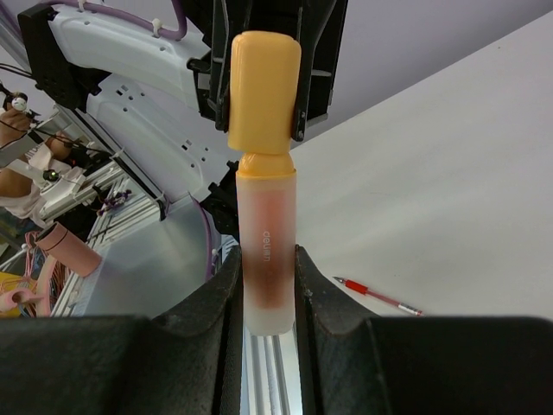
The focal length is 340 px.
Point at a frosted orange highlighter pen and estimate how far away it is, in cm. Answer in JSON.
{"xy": [265, 56], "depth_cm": 11.3}
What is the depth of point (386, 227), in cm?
47.4
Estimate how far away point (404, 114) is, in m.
0.643
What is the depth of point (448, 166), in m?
0.497
